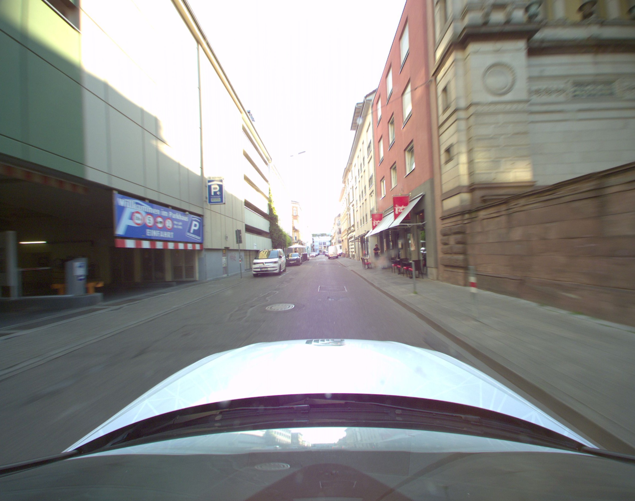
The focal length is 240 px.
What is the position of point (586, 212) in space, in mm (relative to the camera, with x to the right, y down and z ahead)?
(4726, -640, 4251)

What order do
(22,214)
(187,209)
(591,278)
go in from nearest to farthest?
(591,278)
(187,209)
(22,214)

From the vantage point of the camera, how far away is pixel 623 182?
3683mm

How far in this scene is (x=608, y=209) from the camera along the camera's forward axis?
3929 millimetres

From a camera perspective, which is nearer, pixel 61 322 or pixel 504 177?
pixel 61 322

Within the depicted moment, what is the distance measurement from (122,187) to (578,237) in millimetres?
12838

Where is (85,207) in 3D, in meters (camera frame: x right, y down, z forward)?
(-10.80, -1.89, 10.87)

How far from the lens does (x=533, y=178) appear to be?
8406 millimetres

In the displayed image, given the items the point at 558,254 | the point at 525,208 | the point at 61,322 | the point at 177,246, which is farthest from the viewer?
the point at 177,246

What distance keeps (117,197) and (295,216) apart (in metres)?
62.6

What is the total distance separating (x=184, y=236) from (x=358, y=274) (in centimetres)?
1008

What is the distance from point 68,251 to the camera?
14459mm

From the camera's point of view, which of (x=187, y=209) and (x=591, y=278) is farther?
(x=187, y=209)

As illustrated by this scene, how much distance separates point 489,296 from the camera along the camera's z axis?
6.14 metres

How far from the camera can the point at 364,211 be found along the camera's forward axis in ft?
83.7

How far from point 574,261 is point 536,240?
0.90 metres

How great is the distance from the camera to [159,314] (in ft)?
22.5

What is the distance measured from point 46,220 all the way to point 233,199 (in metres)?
11.0

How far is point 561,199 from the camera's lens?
4.65m

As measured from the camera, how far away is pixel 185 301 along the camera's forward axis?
333 inches

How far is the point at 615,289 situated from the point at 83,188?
1332 centimetres

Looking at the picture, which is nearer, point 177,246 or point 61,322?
point 61,322

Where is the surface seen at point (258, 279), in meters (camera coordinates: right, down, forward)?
(-3.95, 1.86, 14.67)
